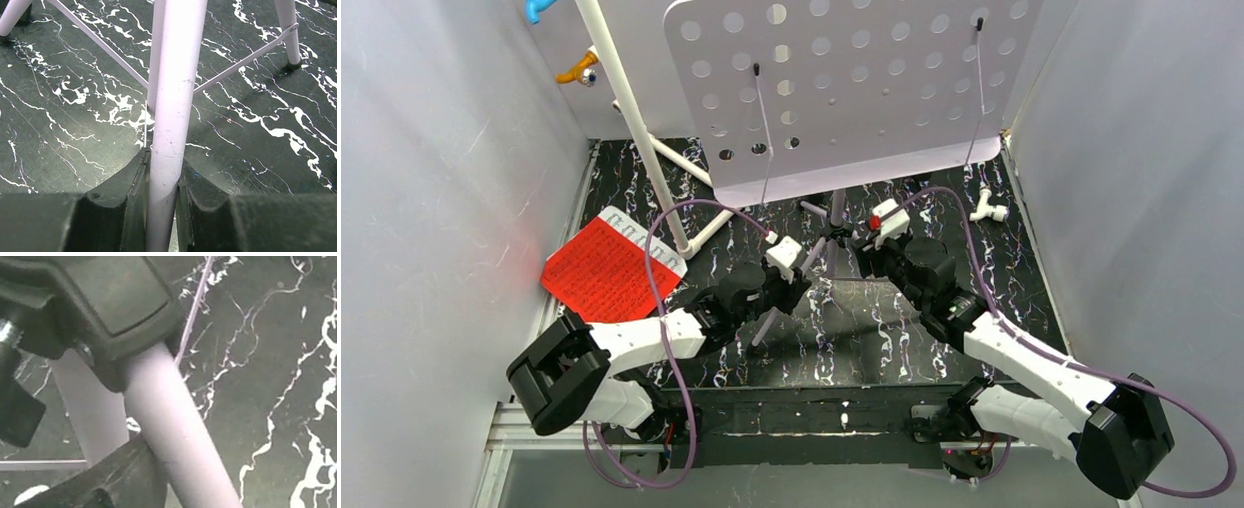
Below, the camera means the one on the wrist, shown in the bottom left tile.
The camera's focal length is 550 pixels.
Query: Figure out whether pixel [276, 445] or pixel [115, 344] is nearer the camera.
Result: Measured from the camera, the closer of pixel [115, 344] and pixel [276, 445] is pixel [115, 344].
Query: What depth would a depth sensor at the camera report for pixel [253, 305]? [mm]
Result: The distance from the camera to pixel [253, 305] is 392 mm.
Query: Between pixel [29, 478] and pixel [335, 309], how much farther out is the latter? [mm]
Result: The additional distance from the camera to pixel [335, 309], beyond pixel [29, 478], is 56 mm.
